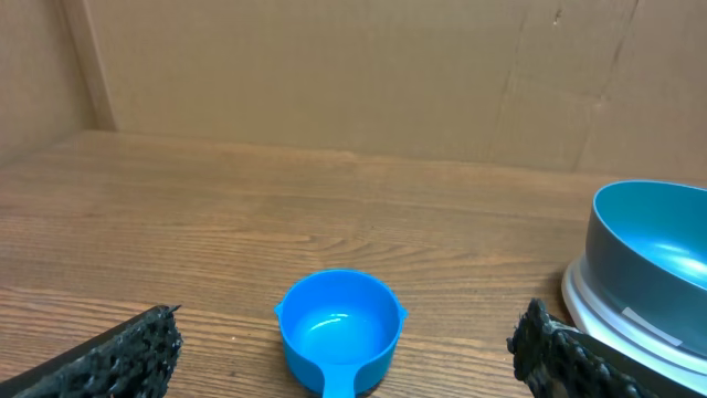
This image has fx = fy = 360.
closer object to fingertips the bright blue scoop at (339,311) vs the scale at (614,326): the bright blue scoop
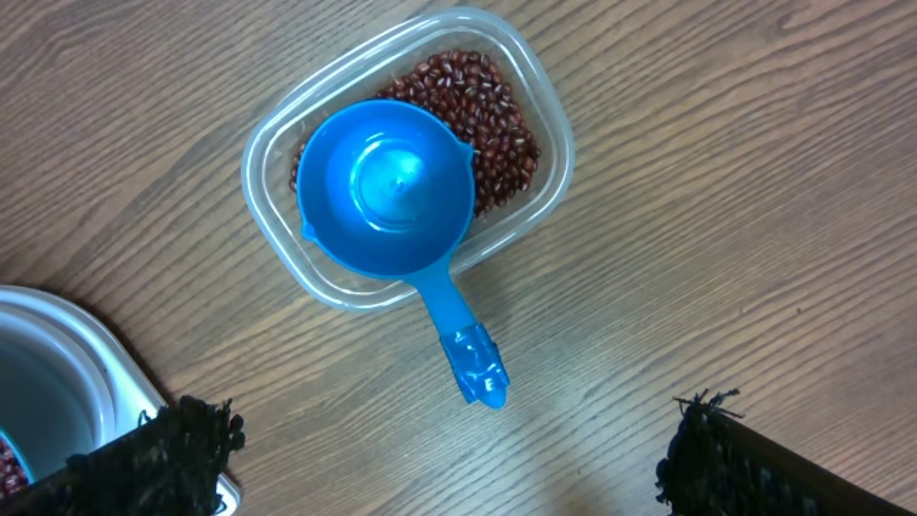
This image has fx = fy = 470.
closer object to fingertips the bright blue scoop at (387,177) vs the white scale at (135,396): the bright blue scoop
